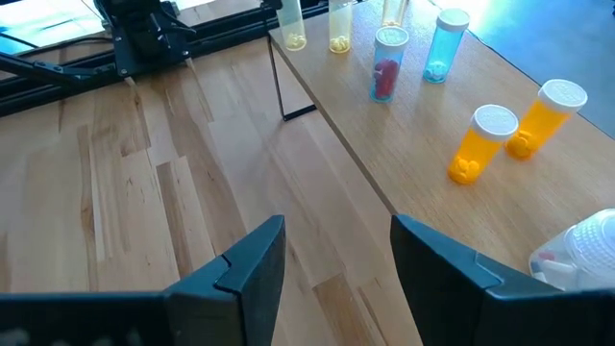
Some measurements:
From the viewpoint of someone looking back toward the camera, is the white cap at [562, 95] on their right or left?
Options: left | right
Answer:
left
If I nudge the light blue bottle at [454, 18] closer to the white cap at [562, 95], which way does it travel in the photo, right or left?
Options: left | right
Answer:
right
